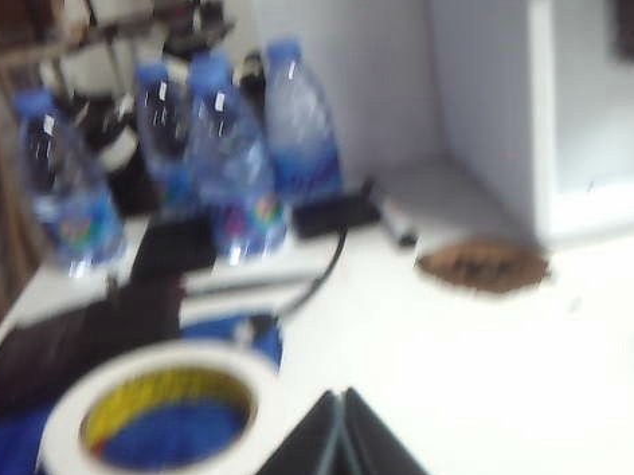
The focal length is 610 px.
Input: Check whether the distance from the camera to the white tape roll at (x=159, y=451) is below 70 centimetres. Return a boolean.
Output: true
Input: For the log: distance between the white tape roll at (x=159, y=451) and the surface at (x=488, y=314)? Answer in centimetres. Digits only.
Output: 22.5
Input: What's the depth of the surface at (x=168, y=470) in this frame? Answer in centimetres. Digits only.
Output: 28.0
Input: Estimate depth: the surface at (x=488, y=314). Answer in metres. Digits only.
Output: 0.407
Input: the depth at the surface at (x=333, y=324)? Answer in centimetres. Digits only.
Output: 43.7
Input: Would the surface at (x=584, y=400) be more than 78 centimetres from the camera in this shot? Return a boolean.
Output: false
